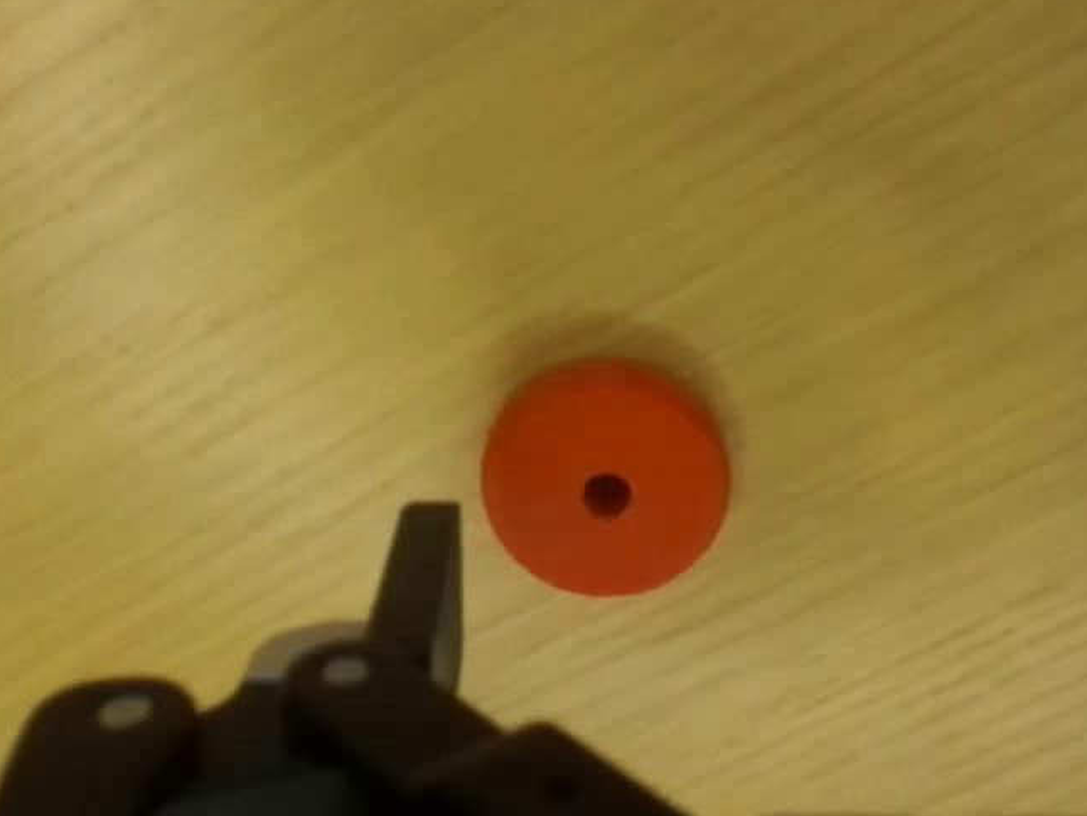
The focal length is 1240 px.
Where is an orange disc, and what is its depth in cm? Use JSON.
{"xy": [605, 461], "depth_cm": 18.2}
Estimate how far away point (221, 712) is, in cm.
11.6
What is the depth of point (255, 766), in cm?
11.0
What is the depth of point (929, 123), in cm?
17.1
